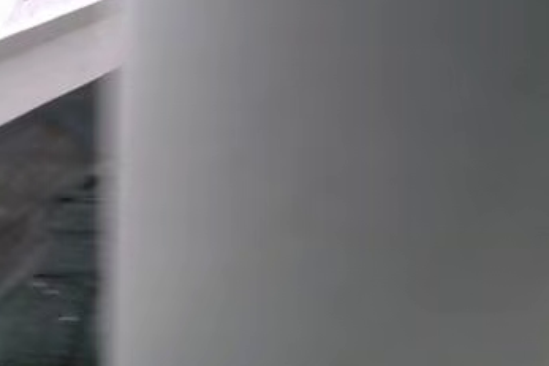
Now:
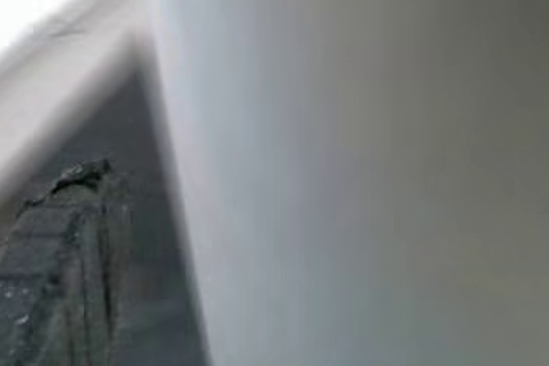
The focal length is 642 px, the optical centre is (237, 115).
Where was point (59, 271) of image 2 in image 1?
on the gripper
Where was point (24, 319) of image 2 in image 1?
on the gripper
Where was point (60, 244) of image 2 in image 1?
on the gripper
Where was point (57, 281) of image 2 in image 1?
on the gripper
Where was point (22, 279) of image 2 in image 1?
on the gripper
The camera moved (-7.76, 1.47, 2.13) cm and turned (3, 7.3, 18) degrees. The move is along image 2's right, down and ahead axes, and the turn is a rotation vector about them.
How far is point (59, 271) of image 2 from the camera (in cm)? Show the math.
Match in image 1: it moves with the camera, so can't triangulate
Depth ≈ 7.2 cm
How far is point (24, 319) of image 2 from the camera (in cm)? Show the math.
Match in image 1: it moves with the camera, so can't triangulate
Depth ≈ 6.6 cm
